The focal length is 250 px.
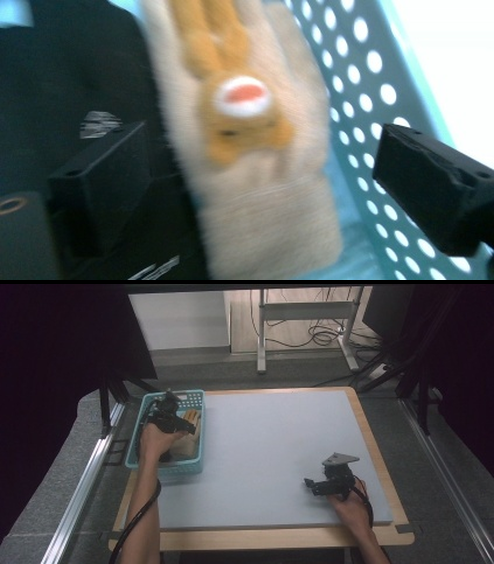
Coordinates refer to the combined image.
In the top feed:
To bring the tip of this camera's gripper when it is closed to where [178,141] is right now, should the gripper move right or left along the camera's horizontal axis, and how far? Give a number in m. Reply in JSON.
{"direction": "left", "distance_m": 0.045}

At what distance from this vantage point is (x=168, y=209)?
14.1 centimetres

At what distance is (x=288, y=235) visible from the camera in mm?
153

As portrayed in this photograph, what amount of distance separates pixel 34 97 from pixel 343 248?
0.646 feet

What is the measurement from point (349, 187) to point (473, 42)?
0.153 meters

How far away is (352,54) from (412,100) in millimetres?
42

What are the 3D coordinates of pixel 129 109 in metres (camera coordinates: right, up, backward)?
(-0.066, 0.017, -0.141)

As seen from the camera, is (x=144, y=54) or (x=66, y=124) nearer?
(x=66, y=124)

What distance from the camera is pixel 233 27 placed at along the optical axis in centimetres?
16.3

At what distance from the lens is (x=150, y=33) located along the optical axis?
0.157m

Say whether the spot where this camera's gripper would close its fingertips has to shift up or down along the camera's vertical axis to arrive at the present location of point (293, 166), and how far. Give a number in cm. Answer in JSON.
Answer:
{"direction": "down", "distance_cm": 2.1}

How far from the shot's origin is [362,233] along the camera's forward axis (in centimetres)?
16.8

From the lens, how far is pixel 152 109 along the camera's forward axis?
0.149 m

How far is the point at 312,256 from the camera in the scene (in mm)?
157

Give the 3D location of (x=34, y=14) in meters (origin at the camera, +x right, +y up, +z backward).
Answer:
(-0.114, 0.067, -0.134)

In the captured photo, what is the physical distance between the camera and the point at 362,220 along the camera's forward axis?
164mm

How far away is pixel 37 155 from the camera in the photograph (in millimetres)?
119

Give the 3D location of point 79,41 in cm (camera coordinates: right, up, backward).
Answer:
(-9.1, 5.4, -13.7)

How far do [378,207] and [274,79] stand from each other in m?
0.097

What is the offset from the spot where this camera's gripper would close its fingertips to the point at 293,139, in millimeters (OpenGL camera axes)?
(24, -4, -50)

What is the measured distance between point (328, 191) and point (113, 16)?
0.561 ft

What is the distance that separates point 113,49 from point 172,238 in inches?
4.42

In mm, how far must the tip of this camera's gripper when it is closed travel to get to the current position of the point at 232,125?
46

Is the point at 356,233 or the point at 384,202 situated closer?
the point at 384,202

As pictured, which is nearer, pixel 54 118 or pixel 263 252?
pixel 54 118
